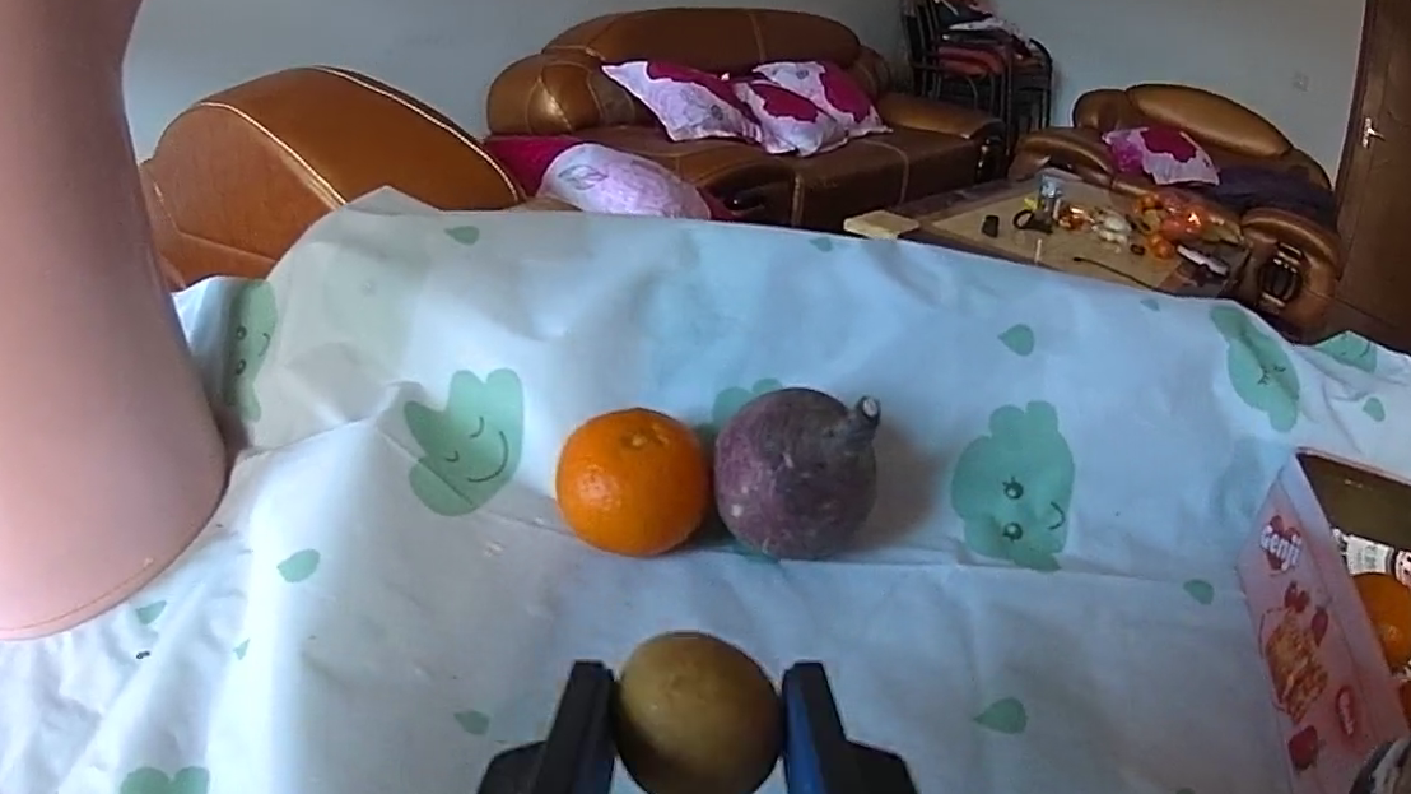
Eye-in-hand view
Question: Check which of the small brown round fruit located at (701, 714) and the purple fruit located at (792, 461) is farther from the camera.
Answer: the purple fruit

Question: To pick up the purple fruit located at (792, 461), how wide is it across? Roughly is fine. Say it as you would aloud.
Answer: five centimetres

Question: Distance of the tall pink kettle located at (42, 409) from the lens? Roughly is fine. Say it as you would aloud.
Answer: eighteen centimetres

